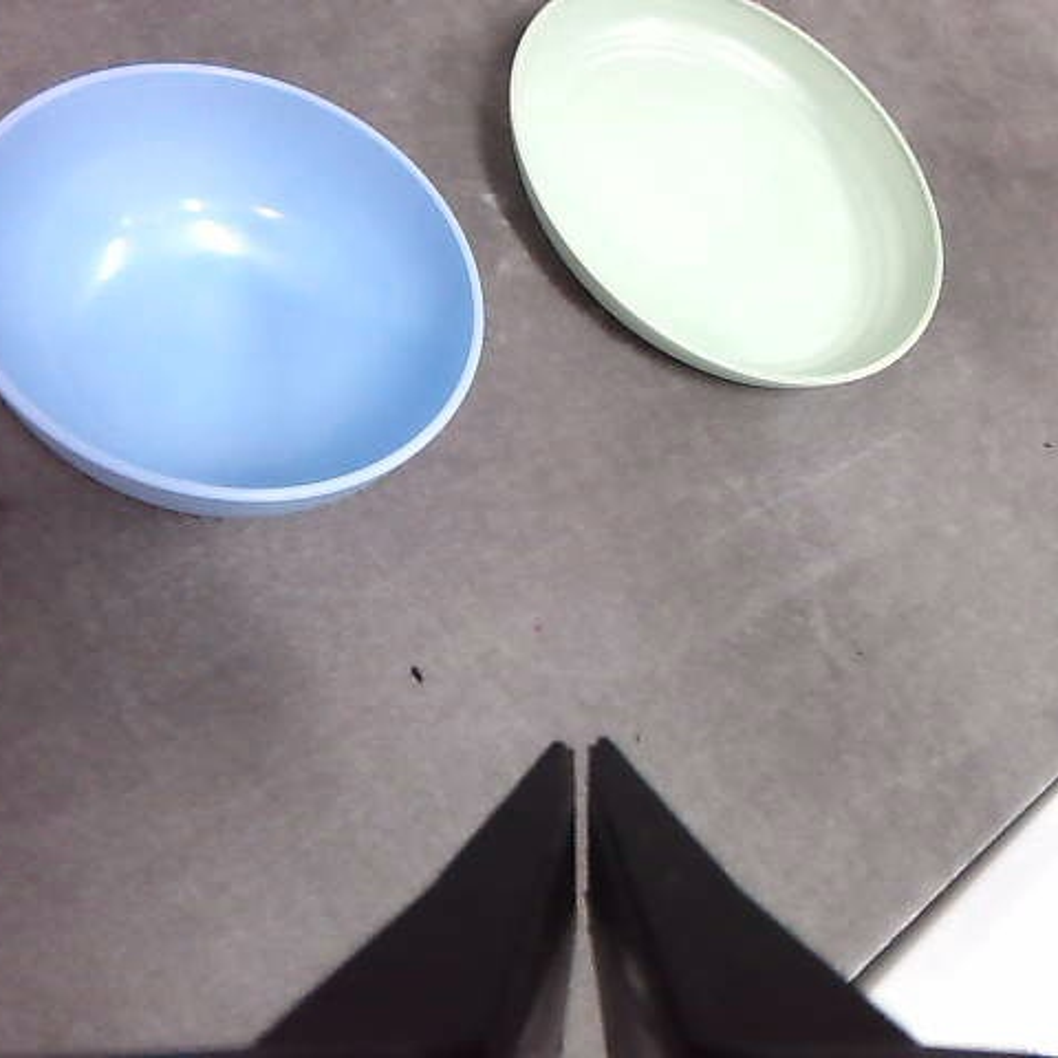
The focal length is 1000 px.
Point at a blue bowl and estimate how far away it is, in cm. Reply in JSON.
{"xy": [217, 278], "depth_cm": 31.5}
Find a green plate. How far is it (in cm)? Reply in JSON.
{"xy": [726, 184], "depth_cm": 43.6}
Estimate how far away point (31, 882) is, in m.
0.24
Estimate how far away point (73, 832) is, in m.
0.25
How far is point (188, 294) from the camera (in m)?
0.31
